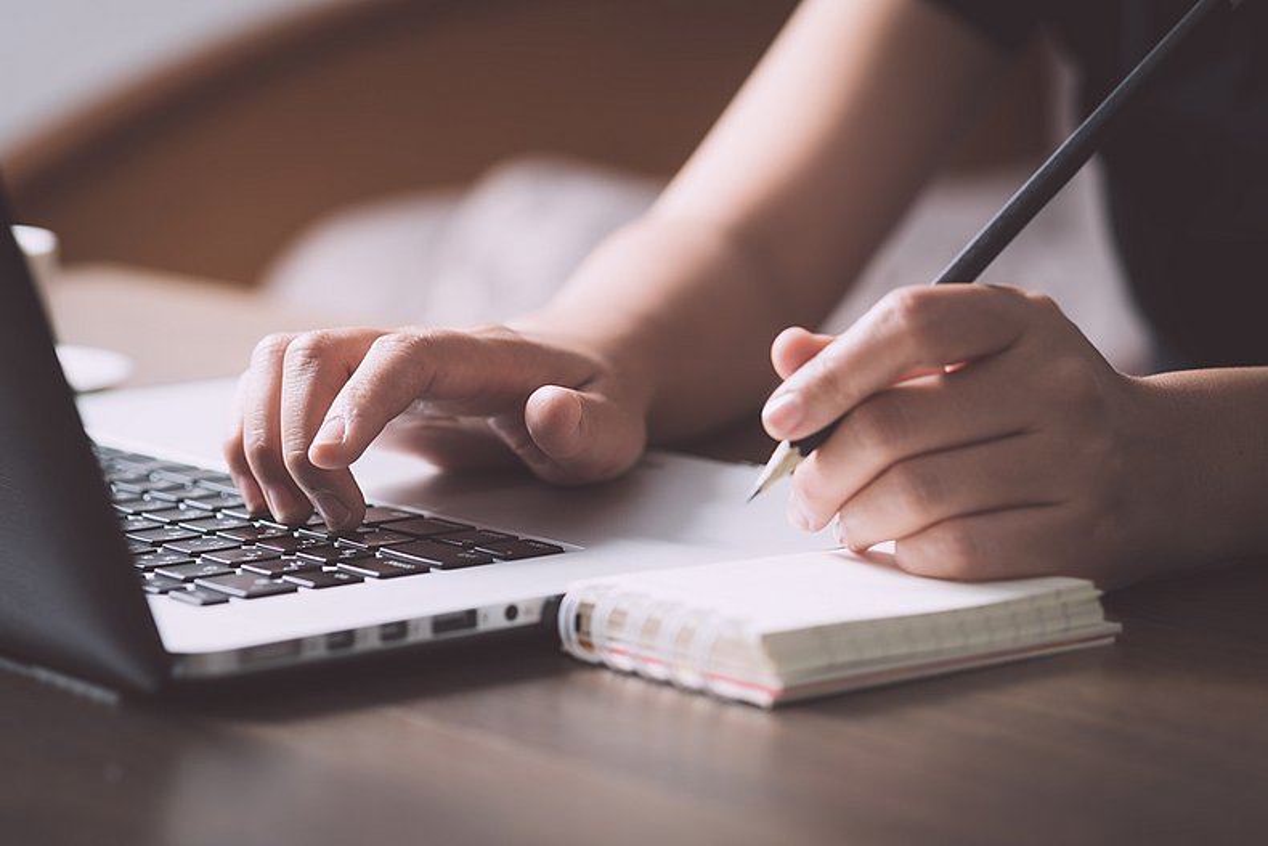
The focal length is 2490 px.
Give the true size of the keyboard key @ (437,554) along its longest axis. (Unit: centimetres) Digits only.
3.0
Please, the length of the open notebook @ (819,623) in centimetres? Digits only.
13.5
How far does the camera sit from the open notebook @ (819,623) in centimetres? Digits only.
58.5
